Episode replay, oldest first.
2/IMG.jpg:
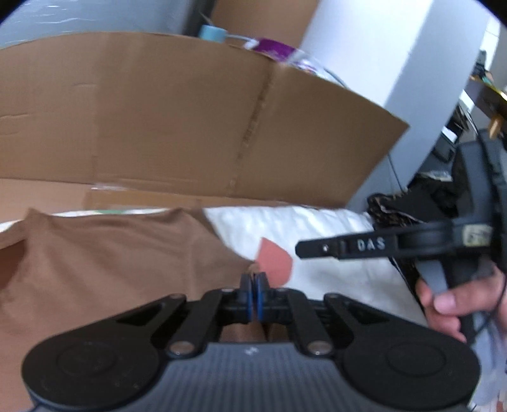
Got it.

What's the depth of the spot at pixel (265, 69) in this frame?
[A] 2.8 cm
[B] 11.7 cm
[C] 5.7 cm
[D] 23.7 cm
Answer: D
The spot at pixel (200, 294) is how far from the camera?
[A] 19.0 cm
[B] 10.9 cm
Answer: A
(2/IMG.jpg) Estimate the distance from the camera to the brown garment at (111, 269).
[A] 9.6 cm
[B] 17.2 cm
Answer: B
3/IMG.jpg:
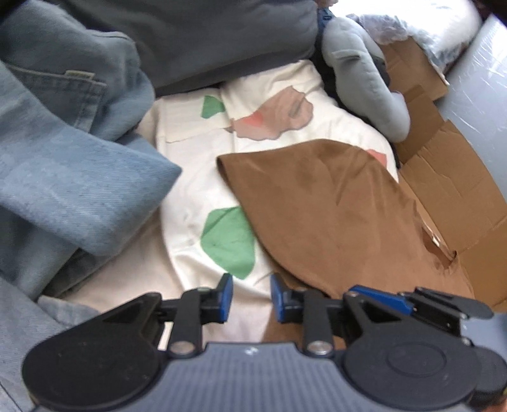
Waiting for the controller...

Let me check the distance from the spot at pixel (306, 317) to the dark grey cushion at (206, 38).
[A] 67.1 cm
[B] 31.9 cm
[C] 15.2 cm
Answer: B
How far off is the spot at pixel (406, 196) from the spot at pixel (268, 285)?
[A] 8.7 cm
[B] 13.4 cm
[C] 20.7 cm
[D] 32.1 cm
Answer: D
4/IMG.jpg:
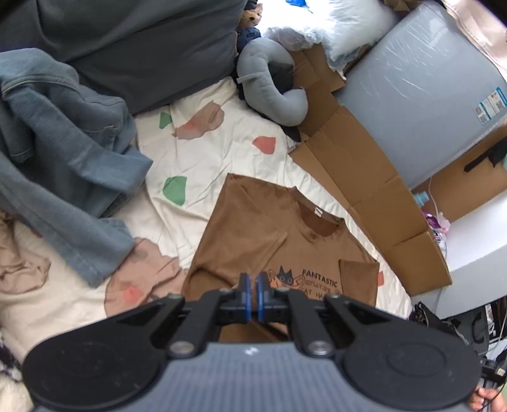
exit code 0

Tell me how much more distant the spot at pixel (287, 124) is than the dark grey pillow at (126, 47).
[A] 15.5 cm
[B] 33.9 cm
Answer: B
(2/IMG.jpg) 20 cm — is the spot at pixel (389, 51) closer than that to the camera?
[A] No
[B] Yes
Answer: A
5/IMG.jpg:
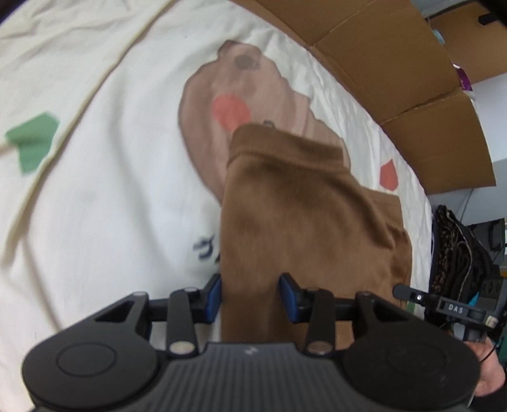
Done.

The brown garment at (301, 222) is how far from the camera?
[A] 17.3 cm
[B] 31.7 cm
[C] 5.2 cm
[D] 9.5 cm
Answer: A
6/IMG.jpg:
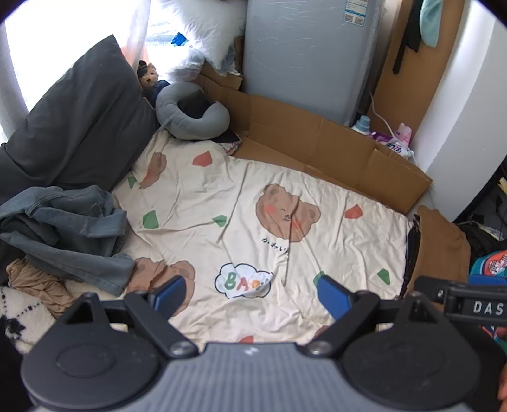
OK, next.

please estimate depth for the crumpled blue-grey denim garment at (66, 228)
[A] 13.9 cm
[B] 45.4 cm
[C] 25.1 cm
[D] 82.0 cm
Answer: B
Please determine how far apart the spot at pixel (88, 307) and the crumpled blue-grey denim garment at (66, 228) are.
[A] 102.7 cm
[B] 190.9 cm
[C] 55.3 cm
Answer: C
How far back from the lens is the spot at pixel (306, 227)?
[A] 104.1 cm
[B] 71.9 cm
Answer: B
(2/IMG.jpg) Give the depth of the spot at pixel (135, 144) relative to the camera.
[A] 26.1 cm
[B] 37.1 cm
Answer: A
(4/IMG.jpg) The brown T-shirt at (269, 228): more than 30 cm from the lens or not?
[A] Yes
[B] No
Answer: A
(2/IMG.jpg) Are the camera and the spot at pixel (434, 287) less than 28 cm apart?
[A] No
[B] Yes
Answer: B
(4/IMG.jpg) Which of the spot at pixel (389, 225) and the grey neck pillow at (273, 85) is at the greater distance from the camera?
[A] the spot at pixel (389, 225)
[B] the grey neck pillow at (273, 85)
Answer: A
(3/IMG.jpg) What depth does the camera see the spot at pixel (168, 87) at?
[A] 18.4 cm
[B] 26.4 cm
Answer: B
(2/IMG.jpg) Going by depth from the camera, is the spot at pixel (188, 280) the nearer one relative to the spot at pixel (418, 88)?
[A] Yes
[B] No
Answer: A
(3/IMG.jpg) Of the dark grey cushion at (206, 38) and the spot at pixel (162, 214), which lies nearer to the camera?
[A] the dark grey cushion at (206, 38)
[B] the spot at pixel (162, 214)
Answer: B
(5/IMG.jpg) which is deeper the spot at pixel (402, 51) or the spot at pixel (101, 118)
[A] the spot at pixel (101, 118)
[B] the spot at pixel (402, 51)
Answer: B
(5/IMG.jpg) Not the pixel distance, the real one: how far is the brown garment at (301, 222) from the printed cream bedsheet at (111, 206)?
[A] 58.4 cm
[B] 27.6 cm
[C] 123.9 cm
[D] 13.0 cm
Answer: D
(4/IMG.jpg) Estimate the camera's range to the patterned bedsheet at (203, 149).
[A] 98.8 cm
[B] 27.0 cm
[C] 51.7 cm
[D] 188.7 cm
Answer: C
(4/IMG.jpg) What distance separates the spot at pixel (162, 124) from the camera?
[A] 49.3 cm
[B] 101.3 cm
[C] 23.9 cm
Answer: A
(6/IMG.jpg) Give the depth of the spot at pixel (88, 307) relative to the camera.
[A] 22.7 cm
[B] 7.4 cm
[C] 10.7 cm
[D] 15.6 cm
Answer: B
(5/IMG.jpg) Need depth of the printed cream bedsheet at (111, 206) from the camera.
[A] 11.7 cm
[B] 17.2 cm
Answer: A
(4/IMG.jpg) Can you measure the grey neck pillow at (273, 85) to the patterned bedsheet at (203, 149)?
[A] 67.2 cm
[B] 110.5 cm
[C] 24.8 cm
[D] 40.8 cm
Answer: C
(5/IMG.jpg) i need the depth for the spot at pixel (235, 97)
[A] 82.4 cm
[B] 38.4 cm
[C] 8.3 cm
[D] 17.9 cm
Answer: D
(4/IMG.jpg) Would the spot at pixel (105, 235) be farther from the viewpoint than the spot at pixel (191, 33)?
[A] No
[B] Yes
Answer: A
